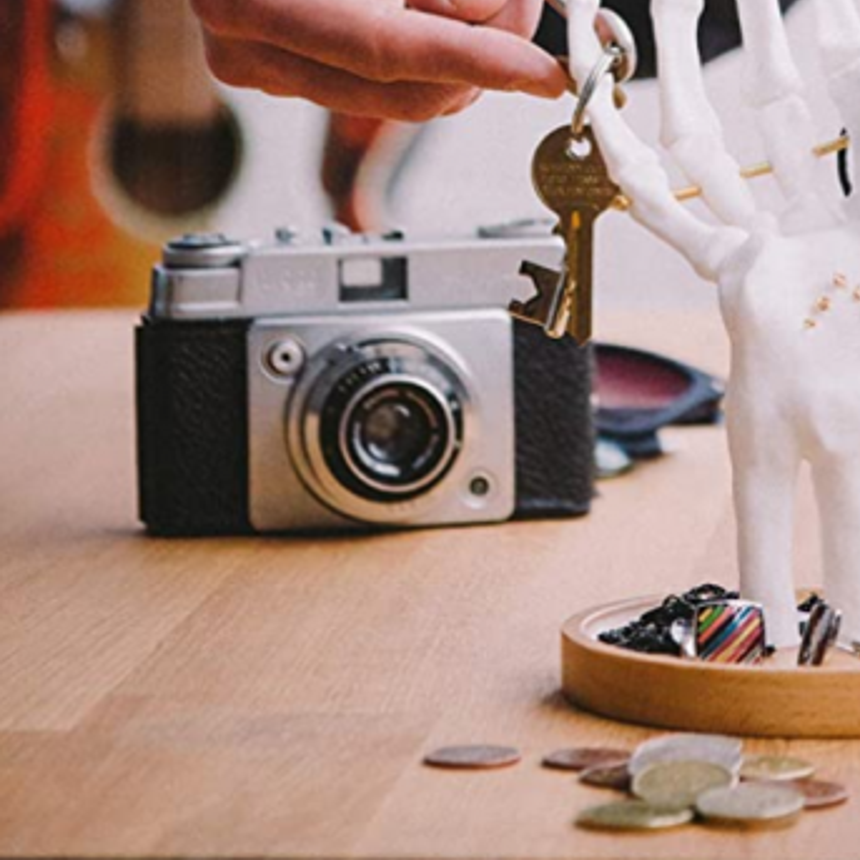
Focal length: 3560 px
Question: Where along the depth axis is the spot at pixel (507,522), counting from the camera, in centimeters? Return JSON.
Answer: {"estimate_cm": 112.2}

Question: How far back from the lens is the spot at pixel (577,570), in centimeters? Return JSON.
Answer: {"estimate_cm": 104.7}

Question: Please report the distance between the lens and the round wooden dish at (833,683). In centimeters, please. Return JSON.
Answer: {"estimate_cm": 82.7}

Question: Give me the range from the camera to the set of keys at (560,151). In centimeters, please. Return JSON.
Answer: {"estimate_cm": 90.3}

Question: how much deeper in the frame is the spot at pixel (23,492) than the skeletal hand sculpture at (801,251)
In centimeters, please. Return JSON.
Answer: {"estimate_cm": 31.2}

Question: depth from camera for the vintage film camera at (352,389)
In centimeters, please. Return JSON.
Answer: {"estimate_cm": 109.7}

